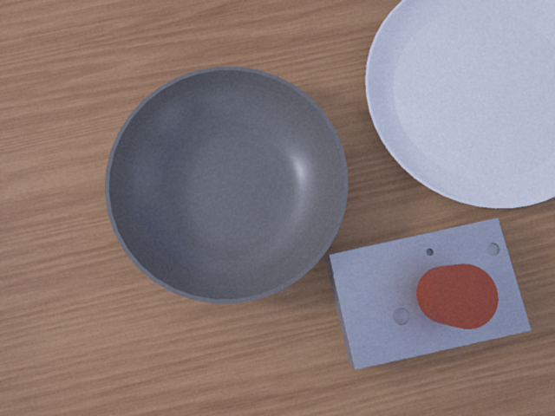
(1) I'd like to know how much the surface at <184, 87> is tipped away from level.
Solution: 64 deg
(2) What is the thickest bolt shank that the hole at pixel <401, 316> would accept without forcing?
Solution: 1.2 cm
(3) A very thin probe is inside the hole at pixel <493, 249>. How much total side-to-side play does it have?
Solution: 0.9 cm
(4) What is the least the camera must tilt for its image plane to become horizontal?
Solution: 10 deg
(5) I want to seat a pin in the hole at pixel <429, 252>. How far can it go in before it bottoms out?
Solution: 0.6 cm
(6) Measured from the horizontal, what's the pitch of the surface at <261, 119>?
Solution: 36 deg
